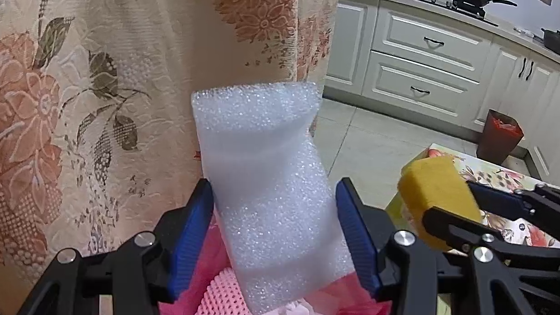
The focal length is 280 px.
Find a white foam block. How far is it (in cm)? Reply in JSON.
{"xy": [265, 170], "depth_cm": 11.1}
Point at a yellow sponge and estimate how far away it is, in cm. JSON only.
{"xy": [429, 183], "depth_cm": 16.1}
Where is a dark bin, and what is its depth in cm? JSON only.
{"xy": [502, 134], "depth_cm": 123.6}
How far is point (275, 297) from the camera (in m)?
0.102
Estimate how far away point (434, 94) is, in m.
1.541
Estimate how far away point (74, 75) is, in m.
0.116
